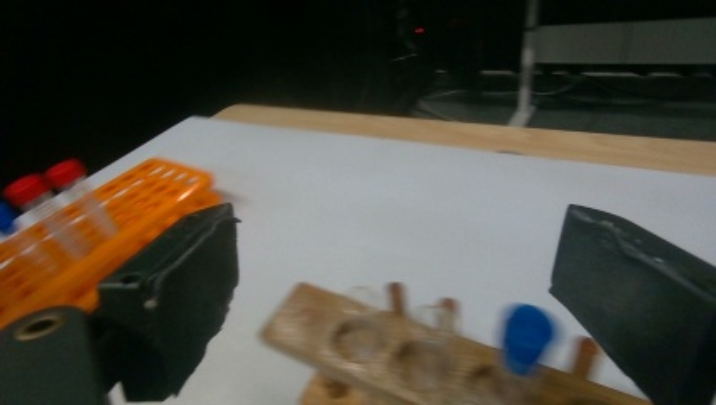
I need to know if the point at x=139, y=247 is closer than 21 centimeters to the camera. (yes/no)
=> No.
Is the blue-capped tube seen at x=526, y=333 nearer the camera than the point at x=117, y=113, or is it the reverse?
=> blue-capped tube seen at x=526, y=333
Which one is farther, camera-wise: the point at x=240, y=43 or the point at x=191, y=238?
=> point at x=240, y=43
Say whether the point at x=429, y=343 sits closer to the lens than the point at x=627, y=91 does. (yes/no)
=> Yes.
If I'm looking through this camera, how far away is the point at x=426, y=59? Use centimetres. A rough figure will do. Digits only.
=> 204
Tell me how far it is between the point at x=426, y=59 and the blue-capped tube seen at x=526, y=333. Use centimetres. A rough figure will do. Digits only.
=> 213
